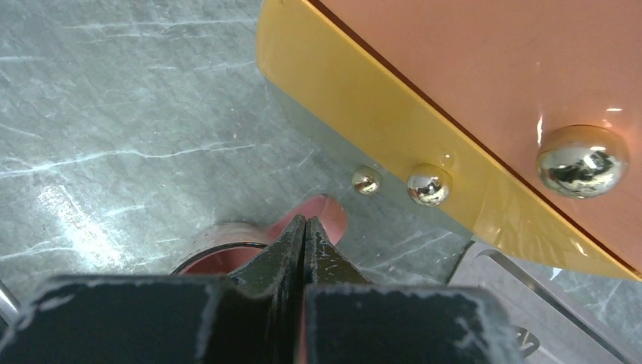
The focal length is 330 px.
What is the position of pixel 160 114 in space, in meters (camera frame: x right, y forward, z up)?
(-0.127, 0.258, 0.055)

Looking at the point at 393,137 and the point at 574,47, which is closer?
the point at 574,47

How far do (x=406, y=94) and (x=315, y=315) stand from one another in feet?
0.358

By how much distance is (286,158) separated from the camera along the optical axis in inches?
11.27

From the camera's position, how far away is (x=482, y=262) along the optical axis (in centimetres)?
34.3

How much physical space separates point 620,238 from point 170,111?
0.289 m

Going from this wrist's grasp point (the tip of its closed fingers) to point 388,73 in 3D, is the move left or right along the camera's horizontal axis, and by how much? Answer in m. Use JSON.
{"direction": "right", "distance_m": 0.032}

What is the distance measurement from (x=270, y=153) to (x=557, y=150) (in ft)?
0.712

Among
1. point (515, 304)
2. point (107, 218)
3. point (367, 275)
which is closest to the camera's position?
point (107, 218)

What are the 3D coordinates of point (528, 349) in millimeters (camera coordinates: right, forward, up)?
(231, 357, -182)

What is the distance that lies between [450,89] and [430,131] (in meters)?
0.026

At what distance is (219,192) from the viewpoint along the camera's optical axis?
0.884ft

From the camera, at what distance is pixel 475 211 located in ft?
0.613

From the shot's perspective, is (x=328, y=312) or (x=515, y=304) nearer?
(x=328, y=312)

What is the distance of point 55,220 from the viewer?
236mm

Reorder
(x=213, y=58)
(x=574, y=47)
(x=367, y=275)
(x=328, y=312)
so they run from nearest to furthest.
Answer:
(x=328, y=312)
(x=574, y=47)
(x=213, y=58)
(x=367, y=275)

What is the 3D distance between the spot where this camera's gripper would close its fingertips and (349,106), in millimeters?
59

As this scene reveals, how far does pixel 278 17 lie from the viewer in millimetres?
130

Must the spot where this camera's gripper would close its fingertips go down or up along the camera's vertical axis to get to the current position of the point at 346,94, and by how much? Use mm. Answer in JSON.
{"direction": "up", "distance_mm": 58}

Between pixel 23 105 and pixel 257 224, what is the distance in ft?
0.622

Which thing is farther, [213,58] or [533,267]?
[533,267]

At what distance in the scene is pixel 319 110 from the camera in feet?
0.591

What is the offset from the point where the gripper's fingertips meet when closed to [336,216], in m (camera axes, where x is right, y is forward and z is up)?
(0.015, 0.037, -0.001)

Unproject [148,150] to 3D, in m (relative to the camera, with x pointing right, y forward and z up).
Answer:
(-0.135, 0.255, 0.026)

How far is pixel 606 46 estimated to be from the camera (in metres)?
0.076

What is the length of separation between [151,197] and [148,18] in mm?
142

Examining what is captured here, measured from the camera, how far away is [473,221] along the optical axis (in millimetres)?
203
